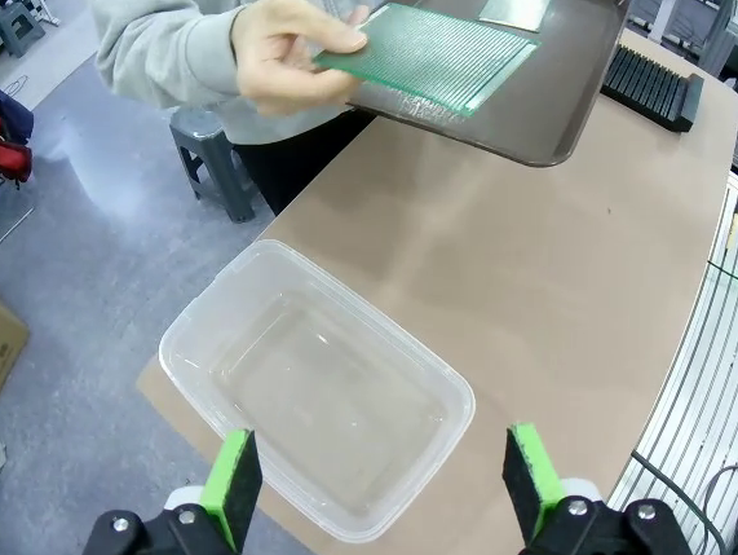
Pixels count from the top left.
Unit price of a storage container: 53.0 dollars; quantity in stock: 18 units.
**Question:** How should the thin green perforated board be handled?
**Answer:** Gently, by its edges, without bending it

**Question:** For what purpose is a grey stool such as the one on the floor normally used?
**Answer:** Sitting on

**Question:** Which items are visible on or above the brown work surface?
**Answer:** Clear plastic container, dark tray, green board, black slotted object

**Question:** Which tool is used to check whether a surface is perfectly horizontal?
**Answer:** A spirit level

**Question:** Estimate how far from the lens the box seen at (314, 388) is.
**Answer:** 22.1 inches

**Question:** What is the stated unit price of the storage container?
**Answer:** The stated unit price is 53.0 dollars.

